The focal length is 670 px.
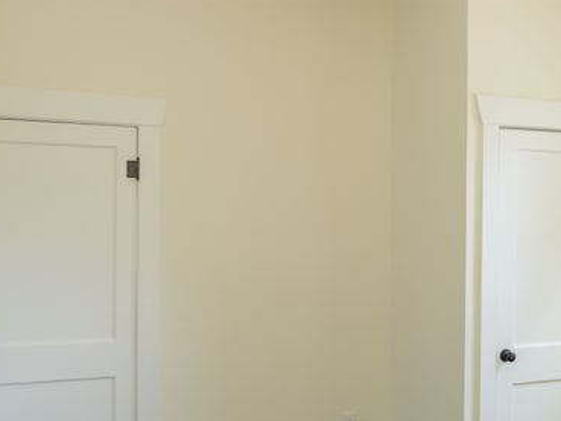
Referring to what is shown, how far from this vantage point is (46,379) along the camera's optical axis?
330 cm

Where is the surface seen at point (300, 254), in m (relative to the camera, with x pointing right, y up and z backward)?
(0.11, -0.24, -3.70)

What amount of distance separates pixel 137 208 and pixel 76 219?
0.96 ft

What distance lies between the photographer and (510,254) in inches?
126

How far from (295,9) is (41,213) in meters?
1.71

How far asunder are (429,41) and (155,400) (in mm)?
2315

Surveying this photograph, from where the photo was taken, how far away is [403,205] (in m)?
3.72

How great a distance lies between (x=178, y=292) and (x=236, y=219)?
484 millimetres

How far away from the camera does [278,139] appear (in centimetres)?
369

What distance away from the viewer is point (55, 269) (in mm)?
3331

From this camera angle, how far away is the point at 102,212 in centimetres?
340

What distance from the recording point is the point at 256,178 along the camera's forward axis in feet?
11.9

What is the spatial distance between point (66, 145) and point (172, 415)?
145 cm

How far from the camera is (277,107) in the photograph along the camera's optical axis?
12.1 ft

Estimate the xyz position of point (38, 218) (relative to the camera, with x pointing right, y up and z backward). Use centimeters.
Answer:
(-115, -4, -331)

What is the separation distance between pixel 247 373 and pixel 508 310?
1.40 meters

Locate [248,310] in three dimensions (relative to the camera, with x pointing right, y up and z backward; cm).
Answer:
(-17, -54, -360)

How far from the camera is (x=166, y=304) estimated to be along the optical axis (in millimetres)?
3473
